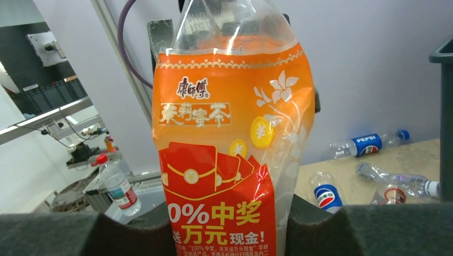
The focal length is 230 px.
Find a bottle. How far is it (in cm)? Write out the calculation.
Pixel: (360, 146)
Opposite edges: (368, 135), (372, 152)
Apparent span = sqrt((372 - 368)**2 + (152 - 135)**2) = 17 px
True span ~ 5.5 cm
Depth = focal length * true span / apparent span = 230 * 5.5 / 17 = 74.4 cm
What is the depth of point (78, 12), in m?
0.647
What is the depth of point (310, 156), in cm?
75.1
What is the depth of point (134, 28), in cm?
64.0
